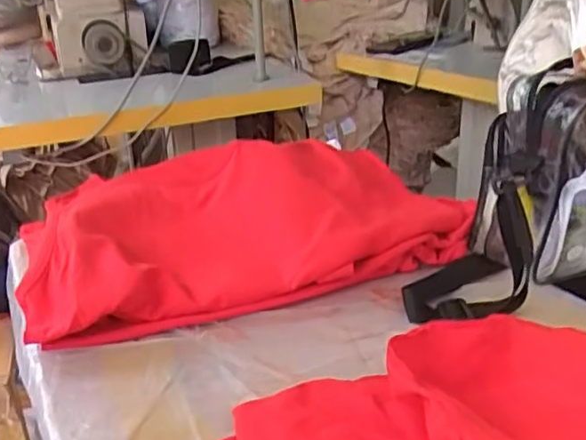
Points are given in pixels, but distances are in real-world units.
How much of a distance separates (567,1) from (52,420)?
2.082 ft

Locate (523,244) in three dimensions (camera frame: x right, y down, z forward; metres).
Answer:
(0.226, 0.025, 0.646)

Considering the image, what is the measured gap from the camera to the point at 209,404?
49.8cm

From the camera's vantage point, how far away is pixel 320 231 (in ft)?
2.17

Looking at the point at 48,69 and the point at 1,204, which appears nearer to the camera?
the point at 1,204

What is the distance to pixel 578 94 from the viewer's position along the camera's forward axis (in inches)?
23.41

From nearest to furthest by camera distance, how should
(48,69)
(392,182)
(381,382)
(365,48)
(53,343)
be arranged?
(381,382) < (53,343) < (392,182) < (48,69) < (365,48)

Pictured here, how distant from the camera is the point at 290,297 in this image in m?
0.63

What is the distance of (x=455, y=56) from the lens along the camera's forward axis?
4.364 feet

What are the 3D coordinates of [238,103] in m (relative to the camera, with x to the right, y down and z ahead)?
(-0.085, -0.180, 0.977)

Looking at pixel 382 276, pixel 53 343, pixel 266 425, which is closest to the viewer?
pixel 266 425

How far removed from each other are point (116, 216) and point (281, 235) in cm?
19.0

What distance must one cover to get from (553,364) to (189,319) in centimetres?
31.4

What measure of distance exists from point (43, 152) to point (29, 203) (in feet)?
0.73

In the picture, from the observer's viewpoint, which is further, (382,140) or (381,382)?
(382,140)

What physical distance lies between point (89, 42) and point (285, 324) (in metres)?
0.70

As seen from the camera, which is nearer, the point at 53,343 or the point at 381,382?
the point at 381,382

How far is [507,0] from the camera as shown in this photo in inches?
48.65

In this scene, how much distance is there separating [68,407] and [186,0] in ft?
3.22

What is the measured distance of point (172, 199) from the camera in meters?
0.75

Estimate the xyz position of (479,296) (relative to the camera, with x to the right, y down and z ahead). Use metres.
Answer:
(0.182, 0.075, 0.638)

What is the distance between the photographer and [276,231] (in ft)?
2.26

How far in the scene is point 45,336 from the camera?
53.8 centimetres
